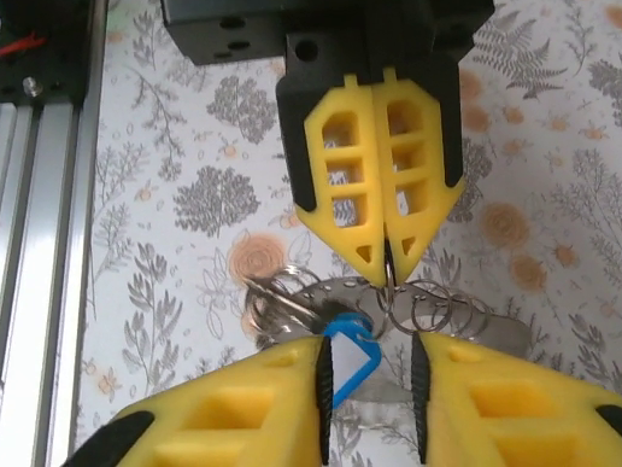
Question: Estimate how much forward motion is left before the fingertips come level with the aluminium rail near column 25, row 190.
A. 6.4 in
B. 14.0 in
C. 4.4 in
D. 9.5 in
Answer: D.

Question: In which lateral direction, left or right, does the aluminium rail near column 25, row 190 sit relative to the gripper?
A. right
B. left
Answer: B.

